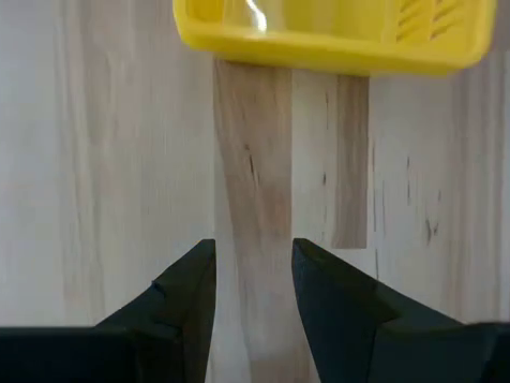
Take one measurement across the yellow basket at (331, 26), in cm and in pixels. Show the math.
True size ≈ 11.3 cm
Edge pixels: (180, 37), (492, 37)
Size in the image = 492 - 180 = 312 px
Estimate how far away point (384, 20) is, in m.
0.19
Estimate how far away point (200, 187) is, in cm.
19.5
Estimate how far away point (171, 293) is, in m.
0.07
